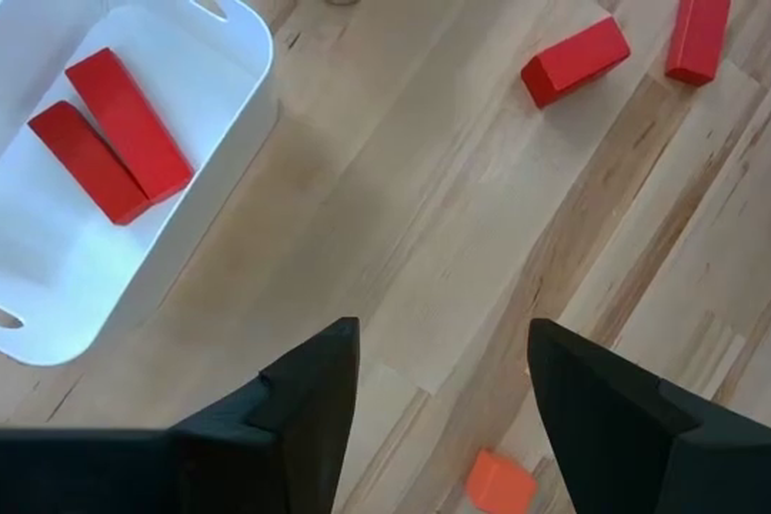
Q: The gripper tips — how far from the orange block at <500, 480> in mm?
A: 217
Q: Lateral offset, tool tip to the white bin at <74, 271> in mm?
A: left by 216
Q: Does the TCP fall short of the white bin at <74, 271> after 97 millimetres along its heading? Write 1 for yes and 0 for no.
A: 1
